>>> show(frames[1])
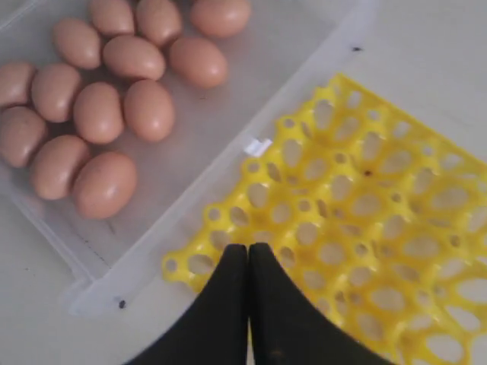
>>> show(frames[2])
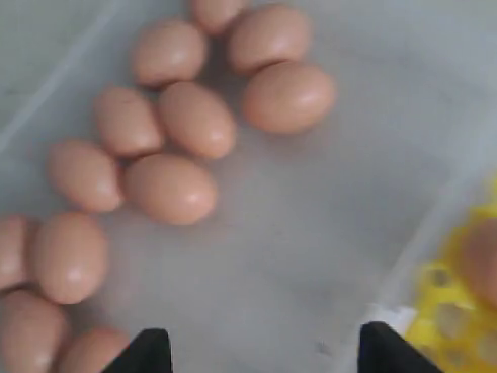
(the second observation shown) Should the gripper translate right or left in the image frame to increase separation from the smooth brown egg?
Right.
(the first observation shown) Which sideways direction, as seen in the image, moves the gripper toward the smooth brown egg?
Left.
